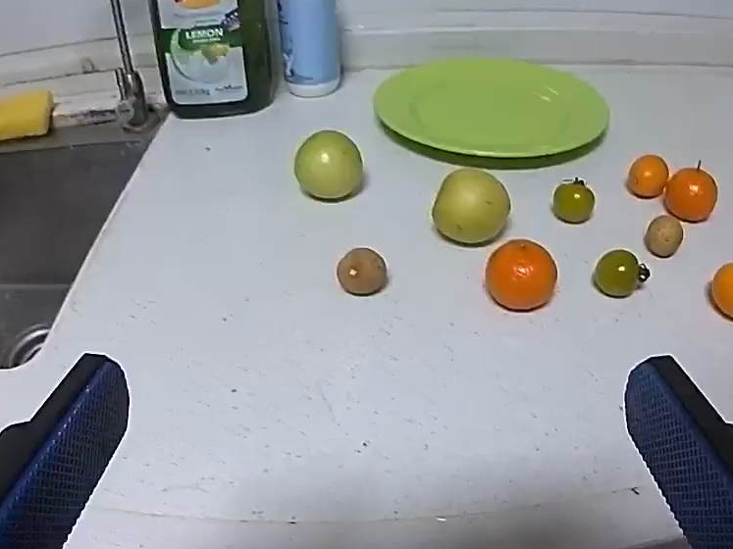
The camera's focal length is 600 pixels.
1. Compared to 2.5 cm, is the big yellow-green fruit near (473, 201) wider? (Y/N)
Y
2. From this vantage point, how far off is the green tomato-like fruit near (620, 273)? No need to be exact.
around 34 cm
